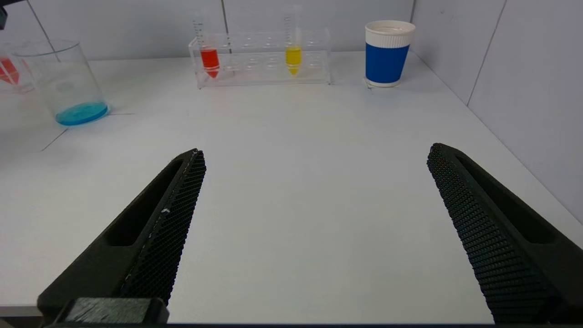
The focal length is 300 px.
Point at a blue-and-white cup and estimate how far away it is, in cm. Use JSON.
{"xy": [389, 33], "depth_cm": 44.3}
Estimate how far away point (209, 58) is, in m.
0.507
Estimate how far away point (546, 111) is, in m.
0.300
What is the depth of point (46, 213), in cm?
30.0
